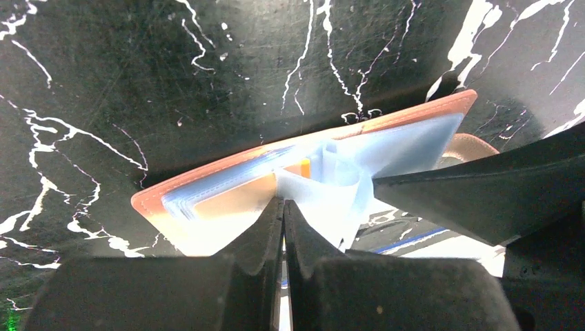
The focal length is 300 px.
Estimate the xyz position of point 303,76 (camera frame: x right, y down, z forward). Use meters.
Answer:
(0.006, -0.032, 0.104)

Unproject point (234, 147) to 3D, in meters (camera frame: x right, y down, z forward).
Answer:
(-0.021, -0.009, 0.122)

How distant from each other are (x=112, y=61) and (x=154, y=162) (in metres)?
0.044

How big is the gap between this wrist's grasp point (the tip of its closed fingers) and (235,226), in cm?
2.9

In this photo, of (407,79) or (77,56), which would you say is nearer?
(77,56)

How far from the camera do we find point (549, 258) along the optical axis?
0.130m

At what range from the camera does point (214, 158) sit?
0.406ft

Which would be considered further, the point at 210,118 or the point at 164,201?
the point at 164,201

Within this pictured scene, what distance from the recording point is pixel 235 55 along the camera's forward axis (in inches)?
3.51

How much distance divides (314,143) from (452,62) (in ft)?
0.217

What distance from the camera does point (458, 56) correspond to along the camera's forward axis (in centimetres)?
12.2

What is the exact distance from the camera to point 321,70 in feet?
0.343

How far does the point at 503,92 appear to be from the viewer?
6.10 inches

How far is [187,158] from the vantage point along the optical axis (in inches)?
4.66

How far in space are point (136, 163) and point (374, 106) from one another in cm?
9.9

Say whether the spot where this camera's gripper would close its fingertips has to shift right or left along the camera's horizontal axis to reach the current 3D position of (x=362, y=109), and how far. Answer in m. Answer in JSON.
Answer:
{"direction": "right", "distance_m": 0.035}

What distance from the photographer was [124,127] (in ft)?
0.317

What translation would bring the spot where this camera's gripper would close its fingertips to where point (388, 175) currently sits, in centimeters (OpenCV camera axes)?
(6.1, -1.4, 2.2)

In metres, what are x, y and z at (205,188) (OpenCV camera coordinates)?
(-0.035, 0.009, 0.128)

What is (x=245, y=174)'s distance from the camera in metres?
0.128

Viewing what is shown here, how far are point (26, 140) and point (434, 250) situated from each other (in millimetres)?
487

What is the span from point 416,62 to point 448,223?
0.330 feet

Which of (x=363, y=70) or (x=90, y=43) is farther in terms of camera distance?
(x=363, y=70)

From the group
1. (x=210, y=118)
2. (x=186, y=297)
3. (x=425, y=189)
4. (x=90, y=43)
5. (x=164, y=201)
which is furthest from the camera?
(x=425, y=189)

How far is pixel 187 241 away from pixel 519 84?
194 millimetres

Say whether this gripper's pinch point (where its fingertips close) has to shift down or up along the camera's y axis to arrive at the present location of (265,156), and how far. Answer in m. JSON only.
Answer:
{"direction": "up", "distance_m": 0.023}

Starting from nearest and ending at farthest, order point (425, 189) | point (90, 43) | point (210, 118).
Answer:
point (90, 43), point (210, 118), point (425, 189)
